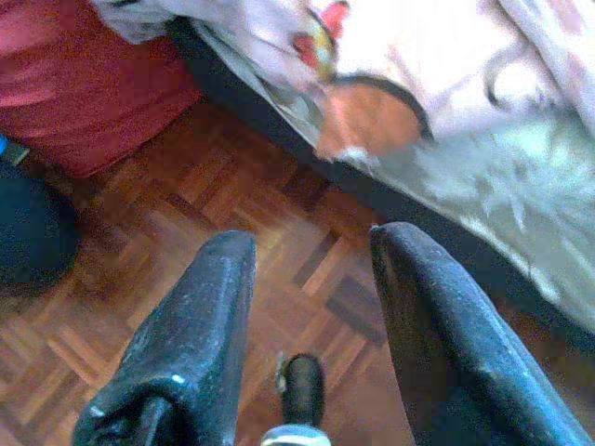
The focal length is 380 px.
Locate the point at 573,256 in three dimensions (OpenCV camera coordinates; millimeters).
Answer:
(234, 31, 308)

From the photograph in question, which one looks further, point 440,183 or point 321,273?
point 321,273

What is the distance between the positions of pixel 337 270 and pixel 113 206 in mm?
473

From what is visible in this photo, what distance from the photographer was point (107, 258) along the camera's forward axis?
0.72 meters

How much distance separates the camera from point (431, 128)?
0.23 metres

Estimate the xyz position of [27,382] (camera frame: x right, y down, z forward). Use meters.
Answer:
(-0.508, 0.303, 0.675)

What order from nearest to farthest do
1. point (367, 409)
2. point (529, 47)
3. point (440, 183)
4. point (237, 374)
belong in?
point (237, 374), point (529, 47), point (440, 183), point (367, 409)

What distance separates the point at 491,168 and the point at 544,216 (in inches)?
2.47

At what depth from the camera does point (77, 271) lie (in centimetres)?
72.6

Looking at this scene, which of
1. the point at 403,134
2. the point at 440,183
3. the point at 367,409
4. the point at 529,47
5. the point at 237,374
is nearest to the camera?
the point at 237,374

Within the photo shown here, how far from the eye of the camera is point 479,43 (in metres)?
0.19

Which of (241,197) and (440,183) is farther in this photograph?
(241,197)

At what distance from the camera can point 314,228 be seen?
692 mm

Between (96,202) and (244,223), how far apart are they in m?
0.32

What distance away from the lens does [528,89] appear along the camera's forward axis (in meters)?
0.19

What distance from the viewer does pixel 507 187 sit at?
27.5cm

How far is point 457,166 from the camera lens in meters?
0.29

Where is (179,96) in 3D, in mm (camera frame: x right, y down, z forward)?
(-250, -261, 762)

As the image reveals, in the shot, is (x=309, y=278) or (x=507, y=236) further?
(x=309, y=278)

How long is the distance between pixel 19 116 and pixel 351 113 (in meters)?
0.52

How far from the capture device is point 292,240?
691 mm

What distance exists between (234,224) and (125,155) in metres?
0.29

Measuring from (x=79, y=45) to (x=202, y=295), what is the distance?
1.816ft
